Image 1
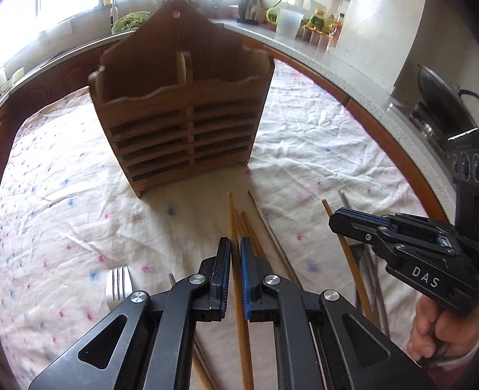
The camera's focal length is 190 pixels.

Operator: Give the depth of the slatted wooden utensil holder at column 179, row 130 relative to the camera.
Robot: Somewhere near 6.1 inches.
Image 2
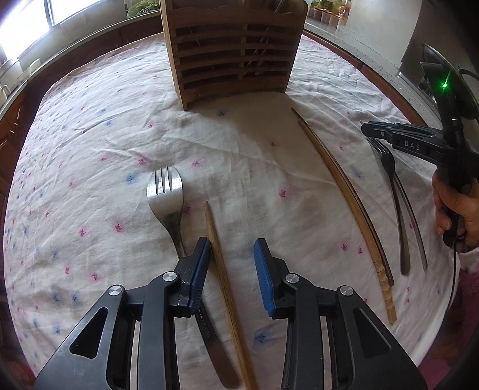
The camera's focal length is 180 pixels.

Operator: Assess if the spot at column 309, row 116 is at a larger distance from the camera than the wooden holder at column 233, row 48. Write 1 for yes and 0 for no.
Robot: 1
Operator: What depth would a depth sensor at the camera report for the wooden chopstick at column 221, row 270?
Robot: I'd say 4.7 inches.
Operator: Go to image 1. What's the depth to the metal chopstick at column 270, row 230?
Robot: 7.7 inches.
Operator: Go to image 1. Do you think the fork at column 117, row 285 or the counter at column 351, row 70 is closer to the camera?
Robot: The fork is in front.
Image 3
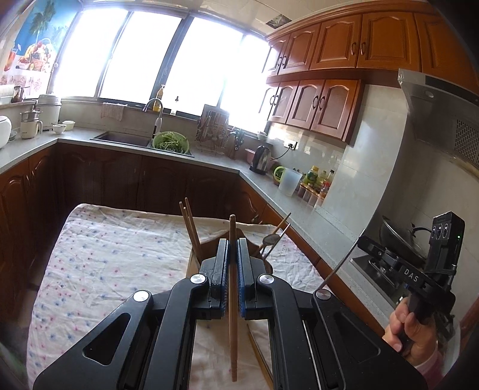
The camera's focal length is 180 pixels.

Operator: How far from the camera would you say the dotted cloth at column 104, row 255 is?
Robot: About 14.2 inches from the camera.
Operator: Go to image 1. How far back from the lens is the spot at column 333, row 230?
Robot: About 6.0 inches from the camera.
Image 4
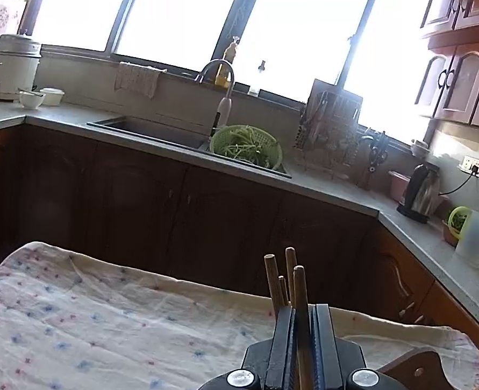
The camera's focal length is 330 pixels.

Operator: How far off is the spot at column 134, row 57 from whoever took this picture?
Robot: The depth is 67.7 inches.
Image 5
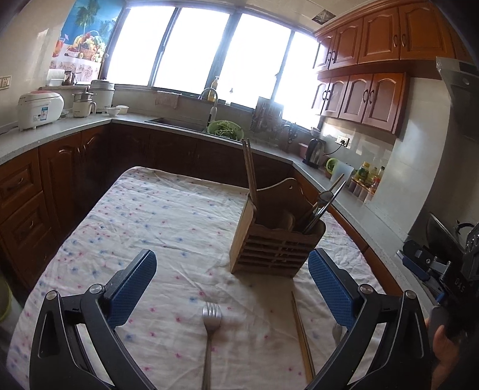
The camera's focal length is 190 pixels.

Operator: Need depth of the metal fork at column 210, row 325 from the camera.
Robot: Maybe 8.4 inches.
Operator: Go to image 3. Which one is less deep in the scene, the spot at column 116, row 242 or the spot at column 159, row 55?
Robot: The closer one is the spot at column 116, row 242.
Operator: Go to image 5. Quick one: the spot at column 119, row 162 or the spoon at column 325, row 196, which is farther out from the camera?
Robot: The spot at column 119, row 162.
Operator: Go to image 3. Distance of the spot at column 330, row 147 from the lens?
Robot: Its depth is about 50.0 inches.
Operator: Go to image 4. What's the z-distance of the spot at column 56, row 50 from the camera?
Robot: 64.4 inches from the camera.
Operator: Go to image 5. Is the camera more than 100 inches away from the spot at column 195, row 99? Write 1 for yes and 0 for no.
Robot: 0
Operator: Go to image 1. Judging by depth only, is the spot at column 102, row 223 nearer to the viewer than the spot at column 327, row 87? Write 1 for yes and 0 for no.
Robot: 1
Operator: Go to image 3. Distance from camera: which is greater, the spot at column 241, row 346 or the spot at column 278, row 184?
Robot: The farther one is the spot at column 278, row 184.
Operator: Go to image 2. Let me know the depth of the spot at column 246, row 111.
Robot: 7.4 inches, roughly.
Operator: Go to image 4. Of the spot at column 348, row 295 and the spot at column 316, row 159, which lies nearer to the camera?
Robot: the spot at column 348, row 295
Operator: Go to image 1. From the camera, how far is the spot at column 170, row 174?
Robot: Close to 7.5 inches.
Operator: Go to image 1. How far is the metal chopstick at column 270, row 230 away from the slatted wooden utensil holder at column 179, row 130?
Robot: They're about 5.1 inches apart.
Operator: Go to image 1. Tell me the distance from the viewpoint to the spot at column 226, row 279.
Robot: The camera is 3.3 inches from the spot at column 226, row 279.
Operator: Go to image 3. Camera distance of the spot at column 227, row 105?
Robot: Approximately 73.4 inches.
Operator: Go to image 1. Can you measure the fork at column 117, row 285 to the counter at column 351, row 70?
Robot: They're about 34.4 inches apart.
